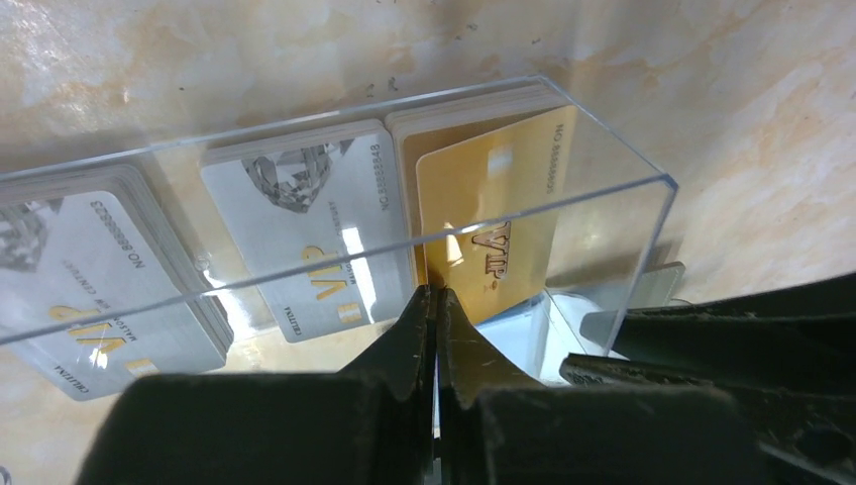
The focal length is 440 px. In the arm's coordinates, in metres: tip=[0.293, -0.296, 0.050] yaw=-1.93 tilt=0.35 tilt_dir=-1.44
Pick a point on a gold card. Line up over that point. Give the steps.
Gold card: at (495, 176)
Spot straight below the gripper: (418, 258)
Offset right in the picture ≈ 0.023 m
Offset up in the picture ≈ 0.038 m
Picture right, in the arm's axes = (cos(yaw), sin(yaw)) = (cos(-1.93), sin(-1.93)) = (-0.352, -0.936)
Picture up, in the arm's axes = (-sin(yaw), cos(yaw)) = (0.936, -0.352)
Move = offset right * picture right + offset up * picture up = 0.023 * (-0.352, -0.936) + 0.038 * (0.936, -0.352) = (0.027, -0.035) m
Target = tip + move = (0.293, -0.296) + (0.027, -0.035) = (0.320, -0.331) m
Length of the move = sqrt(0.027^2 + (-0.035)^2) = 0.044 m
Lined up before moving (within 0.02 m)? 0.044 >= 0.02, so no
